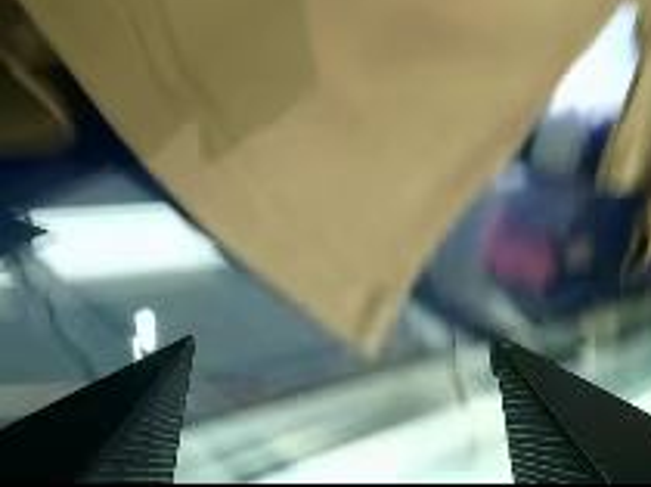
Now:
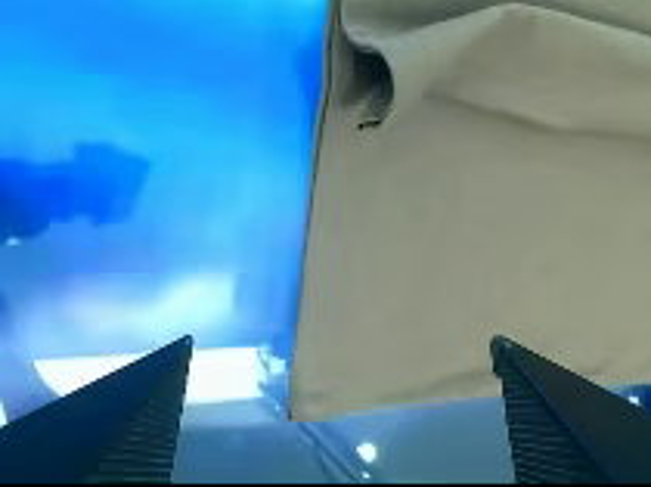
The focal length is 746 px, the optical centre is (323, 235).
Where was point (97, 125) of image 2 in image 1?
out of view
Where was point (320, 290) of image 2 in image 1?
out of view
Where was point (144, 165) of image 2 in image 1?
out of view
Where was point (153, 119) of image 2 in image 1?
out of view
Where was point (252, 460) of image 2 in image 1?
out of view
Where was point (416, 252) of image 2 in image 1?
out of view
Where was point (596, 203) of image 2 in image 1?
out of view
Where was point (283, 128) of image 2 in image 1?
out of view
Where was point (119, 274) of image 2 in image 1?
out of view
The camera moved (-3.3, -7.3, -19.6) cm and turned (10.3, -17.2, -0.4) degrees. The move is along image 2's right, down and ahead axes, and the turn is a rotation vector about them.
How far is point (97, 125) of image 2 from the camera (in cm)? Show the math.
Match in image 1: out of view, so can't triangulate
Depth by eye ≈ 29.6 cm
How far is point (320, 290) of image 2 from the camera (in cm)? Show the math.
Match in image 1: out of view, so can't triangulate
Depth by eye ≈ 35.1 cm
